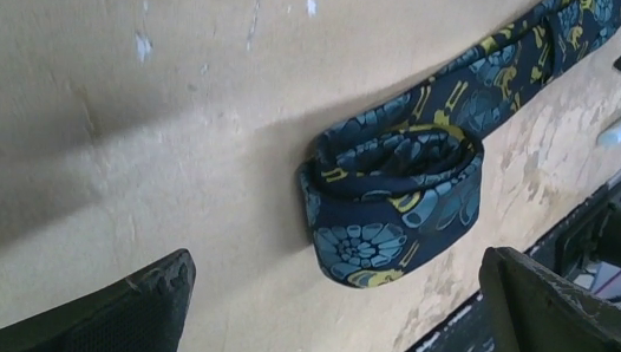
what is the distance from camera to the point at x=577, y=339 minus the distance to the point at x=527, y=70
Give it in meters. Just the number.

-0.225

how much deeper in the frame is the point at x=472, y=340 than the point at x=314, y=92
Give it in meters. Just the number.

0.182

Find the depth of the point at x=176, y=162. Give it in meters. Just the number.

0.189

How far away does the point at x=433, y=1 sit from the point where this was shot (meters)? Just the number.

0.254

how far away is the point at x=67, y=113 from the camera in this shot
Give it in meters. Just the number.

0.161

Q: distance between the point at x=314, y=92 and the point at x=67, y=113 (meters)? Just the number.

0.097

